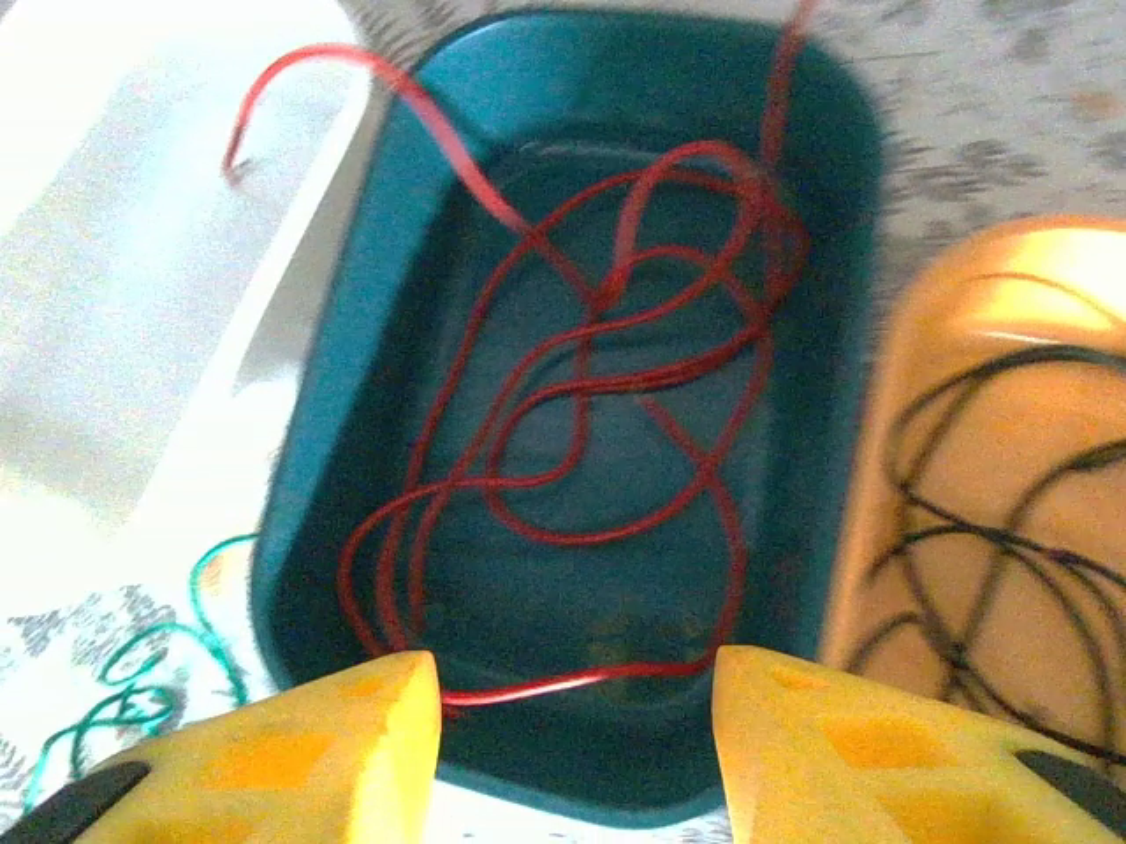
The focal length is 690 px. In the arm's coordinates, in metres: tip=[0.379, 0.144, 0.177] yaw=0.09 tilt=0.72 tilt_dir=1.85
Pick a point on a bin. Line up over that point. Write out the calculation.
Bin: at (836, 352)
Where the gripper would land: (642, 635)
Gap right in the picture ≈ 0.064 m
Gap up in the picture ≈ 0.081 m
Picture right, in the arm's axes = (cos(yaw), sin(yaw)) = (cos(0.09), sin(0.09)) = (0.996, 0.090)
Picture up, in the arm's axes = (-sin(yaw), cos(yaw)) = (-0.090, 0.996)
Move = gap right * picture right + gap up * picture up = 0.064 * (0.996, 0.090) + 0.081 * (-0.090, 0.996) = (0.056, 0.086) m
New position = tip + move = (0.379, 0.144) + (0.056, 0.086) = (0.435, 0.230) m
Length of the move = sqrt(0.056^2 + 0.086^2) = 0.103 m
Lined up before the move (within 0.02 m)? 0.103 >= 0.02, so no
